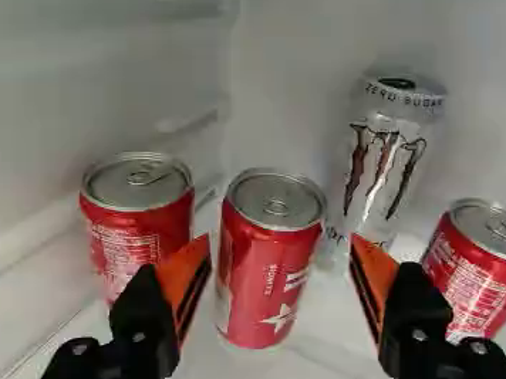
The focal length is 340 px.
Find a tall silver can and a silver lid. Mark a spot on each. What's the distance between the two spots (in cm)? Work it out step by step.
Tall silver can: at (397, 105), depth ≈ 20.0 cm
Silver lid: at (501, 230), depth ≈ 18.5 cm
Gap in the image plane ≈ 8.8 cm
Depth gap = 20.0 - 18.5 = 1.5 cm
Total distance = sqrt(gap in the image plane^2 + depth gap^2) = sqrt(8.8^2 + 1.5^2) = 8.9 cm
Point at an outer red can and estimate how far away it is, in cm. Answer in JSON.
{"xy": [138, 195], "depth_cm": 16.8}
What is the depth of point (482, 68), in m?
0.232
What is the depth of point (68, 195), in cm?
18.4
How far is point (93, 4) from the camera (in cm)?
16.1
